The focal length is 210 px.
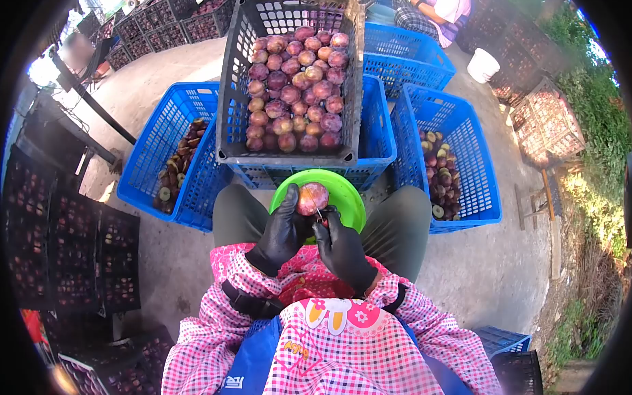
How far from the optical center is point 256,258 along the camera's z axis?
331 mm

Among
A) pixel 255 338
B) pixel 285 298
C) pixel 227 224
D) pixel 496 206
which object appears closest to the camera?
pixel 255 338

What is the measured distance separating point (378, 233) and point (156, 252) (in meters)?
0.964

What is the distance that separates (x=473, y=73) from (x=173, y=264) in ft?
7.510

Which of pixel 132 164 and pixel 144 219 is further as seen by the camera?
pixel 144 219

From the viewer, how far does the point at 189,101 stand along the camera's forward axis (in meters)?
0.782

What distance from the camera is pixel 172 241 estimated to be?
789 mm

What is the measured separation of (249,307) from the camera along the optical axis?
12.43 inches

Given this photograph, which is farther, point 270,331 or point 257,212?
point 257,212

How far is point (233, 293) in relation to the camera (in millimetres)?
311

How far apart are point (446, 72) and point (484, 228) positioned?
83.0 cm

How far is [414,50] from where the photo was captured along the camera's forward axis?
0.934 metres

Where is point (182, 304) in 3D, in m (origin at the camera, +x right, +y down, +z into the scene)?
(-0.596, 0.467, 0.698)

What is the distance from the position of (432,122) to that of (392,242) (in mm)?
723

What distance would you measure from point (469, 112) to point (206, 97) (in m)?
1.181

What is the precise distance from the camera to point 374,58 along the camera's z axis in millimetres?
728

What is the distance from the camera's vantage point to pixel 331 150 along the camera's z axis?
2.038 ft

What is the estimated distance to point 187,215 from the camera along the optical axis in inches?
23.48

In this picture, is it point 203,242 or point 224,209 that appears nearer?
point 224,209

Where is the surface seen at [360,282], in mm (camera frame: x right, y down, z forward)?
(72, 141, 321)

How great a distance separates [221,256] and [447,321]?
49.6cm

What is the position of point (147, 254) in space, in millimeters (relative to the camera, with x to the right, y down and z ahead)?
(-828, 274, 752)

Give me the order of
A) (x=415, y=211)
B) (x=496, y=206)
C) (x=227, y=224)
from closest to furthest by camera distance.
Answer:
(x=415, y=211) < (x=227, y=224) < (x=496, y=206)
